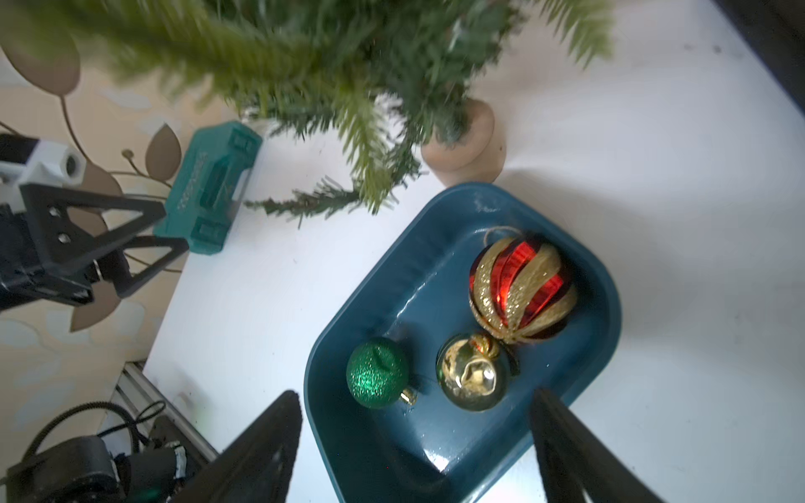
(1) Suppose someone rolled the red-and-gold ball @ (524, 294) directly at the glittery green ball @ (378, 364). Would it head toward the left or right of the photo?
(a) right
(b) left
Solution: b
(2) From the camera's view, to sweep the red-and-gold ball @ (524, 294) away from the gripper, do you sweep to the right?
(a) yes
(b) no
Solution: a
